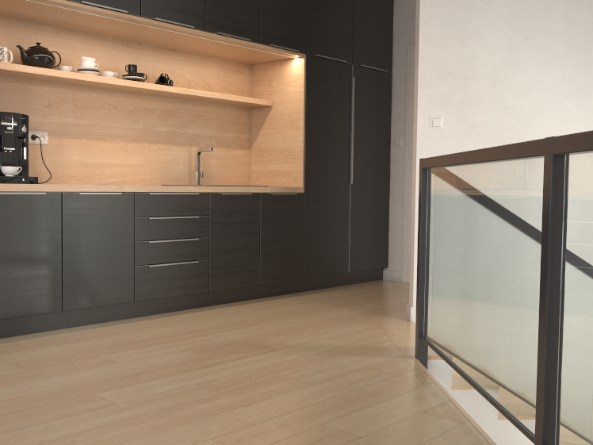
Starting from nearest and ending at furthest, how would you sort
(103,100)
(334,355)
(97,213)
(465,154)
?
1. (465,154)
2. (334,355)
3. (97,213)
4. (103,100)

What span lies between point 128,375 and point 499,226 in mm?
1750

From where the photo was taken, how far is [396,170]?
21.2 ft

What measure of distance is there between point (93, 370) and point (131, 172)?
2.16m

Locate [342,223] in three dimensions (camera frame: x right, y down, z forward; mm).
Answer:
(388, 7, 5991)

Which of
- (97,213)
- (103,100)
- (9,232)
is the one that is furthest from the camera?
(103,100)

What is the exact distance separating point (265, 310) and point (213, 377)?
1.72m

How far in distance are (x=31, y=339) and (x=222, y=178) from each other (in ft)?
7.57

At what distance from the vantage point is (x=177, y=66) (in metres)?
5.35

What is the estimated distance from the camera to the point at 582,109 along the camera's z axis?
14.8 ft

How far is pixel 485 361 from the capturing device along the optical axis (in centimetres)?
256

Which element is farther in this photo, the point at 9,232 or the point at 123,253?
the point at 123,253

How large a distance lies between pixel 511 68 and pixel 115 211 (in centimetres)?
264

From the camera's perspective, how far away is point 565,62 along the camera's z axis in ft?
14.7

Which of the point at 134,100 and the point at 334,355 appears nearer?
the point at 334,355

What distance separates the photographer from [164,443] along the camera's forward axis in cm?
233

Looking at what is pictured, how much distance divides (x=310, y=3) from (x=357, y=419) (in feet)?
12.6

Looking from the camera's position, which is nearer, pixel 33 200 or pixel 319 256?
pixel 33 200

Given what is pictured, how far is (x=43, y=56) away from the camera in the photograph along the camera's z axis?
4.28m

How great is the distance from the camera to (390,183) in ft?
21.3

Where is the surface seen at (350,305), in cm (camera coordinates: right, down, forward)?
(39, 60, 508)

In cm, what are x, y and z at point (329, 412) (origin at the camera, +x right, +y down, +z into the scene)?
(13, 72, 267)

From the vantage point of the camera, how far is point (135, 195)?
4.40 meters
